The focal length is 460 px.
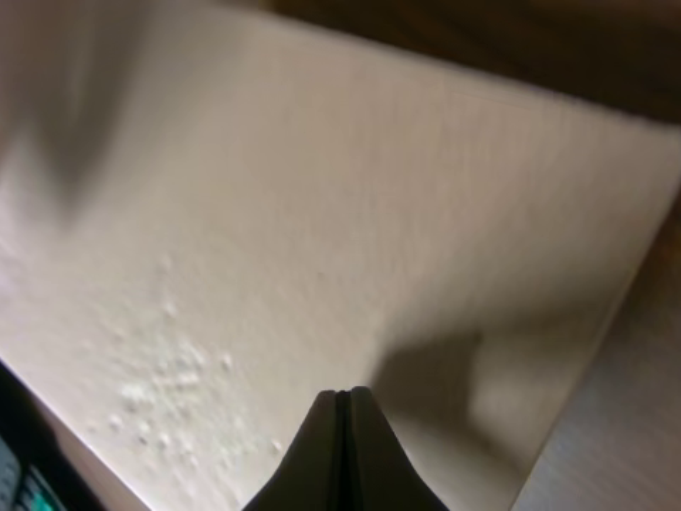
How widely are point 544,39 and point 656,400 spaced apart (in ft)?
0.491

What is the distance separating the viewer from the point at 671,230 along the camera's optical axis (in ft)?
0.553

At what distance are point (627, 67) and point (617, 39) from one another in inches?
0.45

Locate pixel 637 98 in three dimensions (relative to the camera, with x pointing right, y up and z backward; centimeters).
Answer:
(11.1, 5.9, -17.0)

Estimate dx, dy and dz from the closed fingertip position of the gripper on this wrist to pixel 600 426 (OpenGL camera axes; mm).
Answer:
(107, -36, -93)

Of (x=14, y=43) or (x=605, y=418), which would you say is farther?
(x=14, y=43)

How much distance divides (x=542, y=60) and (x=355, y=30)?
0.089m

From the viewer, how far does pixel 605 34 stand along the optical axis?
0.566 ft

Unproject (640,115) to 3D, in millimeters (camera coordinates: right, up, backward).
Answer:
(113, 52, -170)

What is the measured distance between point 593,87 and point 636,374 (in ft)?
0.372

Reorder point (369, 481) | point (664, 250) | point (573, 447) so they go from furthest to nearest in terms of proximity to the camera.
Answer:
point (573, 447), point (664, 250), point (369, 481)

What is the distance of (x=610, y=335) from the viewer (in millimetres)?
182

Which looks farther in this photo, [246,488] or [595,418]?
[595,418]

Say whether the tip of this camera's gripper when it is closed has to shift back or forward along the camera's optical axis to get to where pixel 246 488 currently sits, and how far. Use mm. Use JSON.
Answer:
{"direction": "forward", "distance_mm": 32}

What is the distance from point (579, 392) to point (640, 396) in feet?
0.071

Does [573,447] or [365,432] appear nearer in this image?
[365,432]

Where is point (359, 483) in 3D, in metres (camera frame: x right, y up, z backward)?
(0.003, -0.030, -0.060)

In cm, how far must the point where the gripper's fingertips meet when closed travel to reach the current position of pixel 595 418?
14.4

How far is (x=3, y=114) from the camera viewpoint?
38.9cm

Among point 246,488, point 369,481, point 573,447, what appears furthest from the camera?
point 573,447

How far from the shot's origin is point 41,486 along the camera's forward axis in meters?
0.389

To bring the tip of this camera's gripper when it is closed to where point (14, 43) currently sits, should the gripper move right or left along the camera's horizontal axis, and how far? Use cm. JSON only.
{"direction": "left", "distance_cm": 26.3}

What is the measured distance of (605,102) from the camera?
175 millimetres

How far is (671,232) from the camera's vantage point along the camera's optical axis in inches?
6.64

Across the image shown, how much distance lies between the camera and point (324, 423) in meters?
0.077

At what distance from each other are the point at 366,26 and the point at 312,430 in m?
0.201

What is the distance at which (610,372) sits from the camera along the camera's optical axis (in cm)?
18.4
